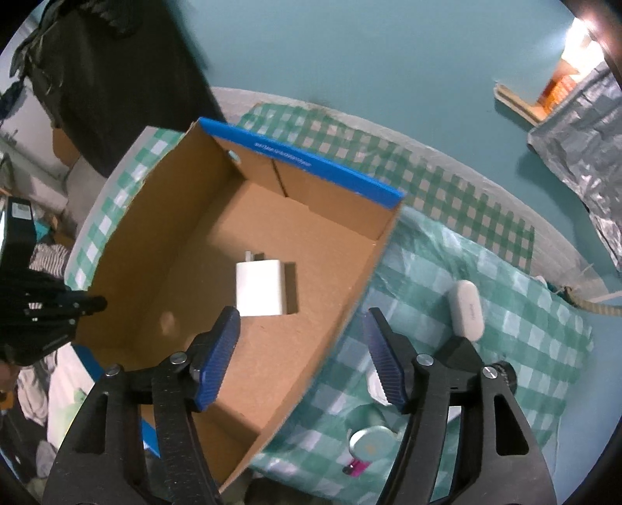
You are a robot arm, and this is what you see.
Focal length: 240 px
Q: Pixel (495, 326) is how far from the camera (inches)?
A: 8.8 inches from the camera.
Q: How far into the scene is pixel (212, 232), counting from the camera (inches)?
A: Somewhere near 11.8 inches.
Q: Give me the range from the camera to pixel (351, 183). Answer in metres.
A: That's 0.189 metres.
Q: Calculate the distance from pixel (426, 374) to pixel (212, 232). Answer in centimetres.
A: About 29.1 centimetres, straight-line.
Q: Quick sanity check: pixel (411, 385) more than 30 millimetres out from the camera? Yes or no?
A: Yes
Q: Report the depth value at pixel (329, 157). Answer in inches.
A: Maybe 28.3 inches.
